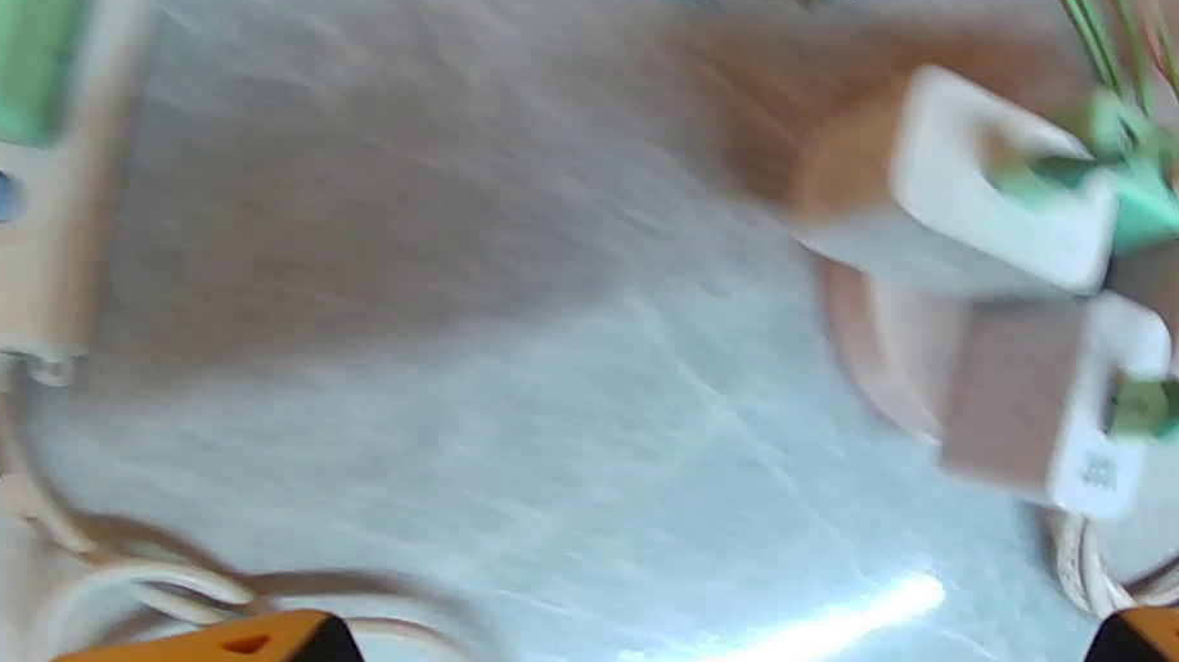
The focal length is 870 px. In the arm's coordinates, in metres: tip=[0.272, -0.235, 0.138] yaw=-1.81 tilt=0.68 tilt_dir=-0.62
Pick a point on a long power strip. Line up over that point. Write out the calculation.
Long power strip: at (85, 85)
Spot straight below the gripper: (510, 477)
Offset right in the image ≈ -0.115 m
Offset up in the image ≈ 0.091 m
Image right, in the arm's axes = (cos(yaw), sin(yaw)) = (cos(-1.81), sin(-1.81)) = (-0.237, -0.972)
Image up, in the arm's axes = (-sin(yaw), cos(yaw)) = (0.972, -0.237)
Move = offset right × image right + offset up × image up = -0.115 × (-0.237, -0.972) + 0.091 × (0.972, -0.237) = (0.116, 0.090) m
New position = tip + move = (0.272, -0.235) + (0.116, 0.090) = (0.388, -0.145) m
Length of the move = √(0.116² + 0.090²) = 0.147 m
Lined up before the move (within 0.02 m)? 0.147 ≥ 0.02, so no
